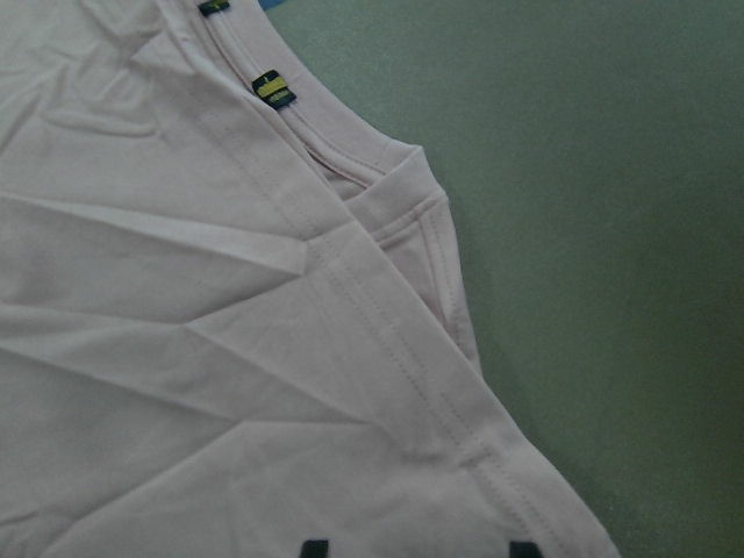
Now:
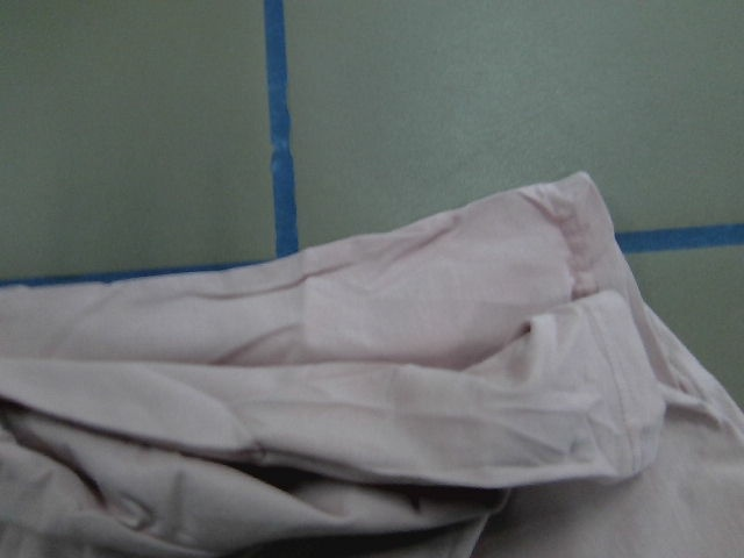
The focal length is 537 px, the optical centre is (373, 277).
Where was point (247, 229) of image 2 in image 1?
out of view
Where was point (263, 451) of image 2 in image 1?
out of view
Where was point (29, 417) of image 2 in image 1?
out of view
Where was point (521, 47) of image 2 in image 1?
out of view
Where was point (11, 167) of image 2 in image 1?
out of view
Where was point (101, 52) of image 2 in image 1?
out of view
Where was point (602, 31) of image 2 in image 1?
out of view
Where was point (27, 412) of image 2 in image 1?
out of view
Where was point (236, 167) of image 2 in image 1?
out of view
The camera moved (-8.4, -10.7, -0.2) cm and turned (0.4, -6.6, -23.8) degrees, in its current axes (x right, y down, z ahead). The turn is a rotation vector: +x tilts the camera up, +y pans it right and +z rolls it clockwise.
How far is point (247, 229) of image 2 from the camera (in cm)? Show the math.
Same point in image 1: out of view, so can't triangulate
Depth ≈ 23.7 cm
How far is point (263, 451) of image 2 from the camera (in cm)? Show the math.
Same point in image 1: out of view, so can't triangulate
Depth ≈ 18.8 cm
